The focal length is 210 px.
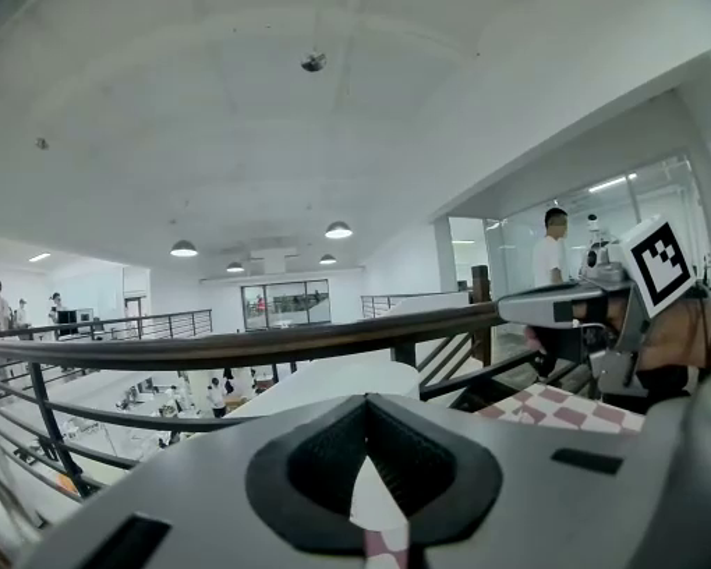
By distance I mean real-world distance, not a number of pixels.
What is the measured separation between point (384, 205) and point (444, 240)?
1726 mm

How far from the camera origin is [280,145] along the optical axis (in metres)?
2.92

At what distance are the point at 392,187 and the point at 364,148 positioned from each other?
3.304ft

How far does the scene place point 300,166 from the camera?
3.44 m

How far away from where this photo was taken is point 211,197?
3674 mm

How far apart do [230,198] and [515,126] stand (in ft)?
15.66

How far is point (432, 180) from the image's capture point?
8.949 feet

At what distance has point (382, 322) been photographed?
507 millimetres

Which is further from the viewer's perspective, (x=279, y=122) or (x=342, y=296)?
(x=342, y=296)

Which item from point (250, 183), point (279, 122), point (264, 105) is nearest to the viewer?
point (264, 105)

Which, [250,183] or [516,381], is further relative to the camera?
[250,183]

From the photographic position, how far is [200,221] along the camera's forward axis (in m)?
4.19

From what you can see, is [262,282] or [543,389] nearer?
[543,389]

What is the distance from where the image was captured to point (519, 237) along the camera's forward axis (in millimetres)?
3375

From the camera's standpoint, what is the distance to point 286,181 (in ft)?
12.39

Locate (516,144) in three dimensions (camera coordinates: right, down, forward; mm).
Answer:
(1407, -1246, 1373)

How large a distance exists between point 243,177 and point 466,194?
3738 mm

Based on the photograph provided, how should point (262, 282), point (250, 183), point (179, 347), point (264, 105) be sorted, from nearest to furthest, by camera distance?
point (179, 347) → point (264, 105) → point (250, 183) → point (262, 282)

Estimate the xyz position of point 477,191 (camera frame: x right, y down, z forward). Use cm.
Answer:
(144.2, -111.0, 217.2)

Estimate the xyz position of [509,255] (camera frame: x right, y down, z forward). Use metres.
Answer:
(3.086, -0.586, 3.636)

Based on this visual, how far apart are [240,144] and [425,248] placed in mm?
3551

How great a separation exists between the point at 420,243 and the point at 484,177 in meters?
1.97

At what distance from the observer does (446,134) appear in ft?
7.26
